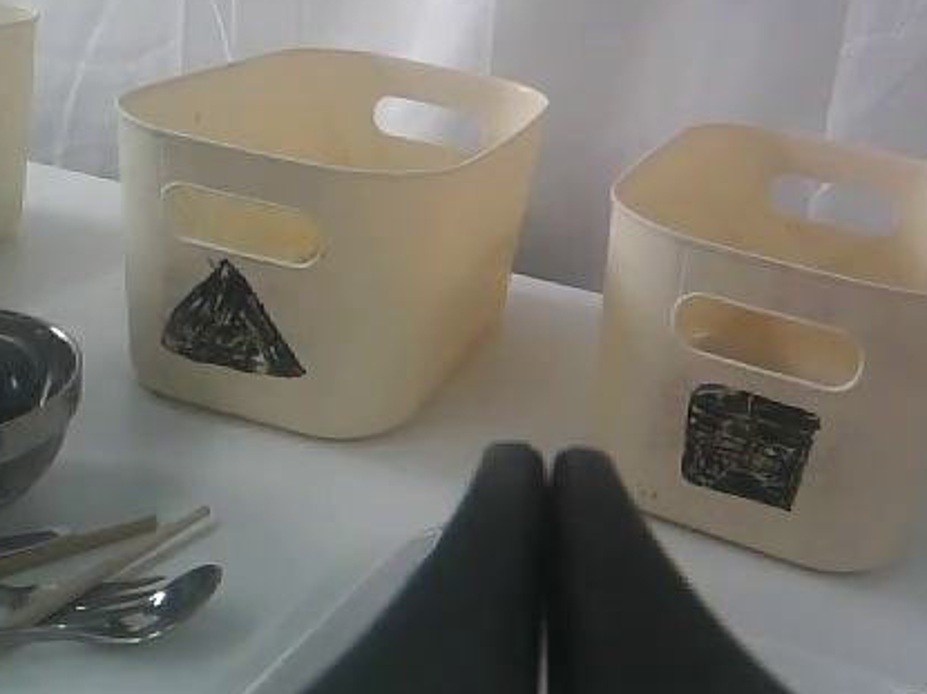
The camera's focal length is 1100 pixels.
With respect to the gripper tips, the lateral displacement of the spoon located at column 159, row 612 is 14.2 centimeters left.
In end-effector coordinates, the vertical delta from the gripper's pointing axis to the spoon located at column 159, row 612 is 21.1 centimeters down.
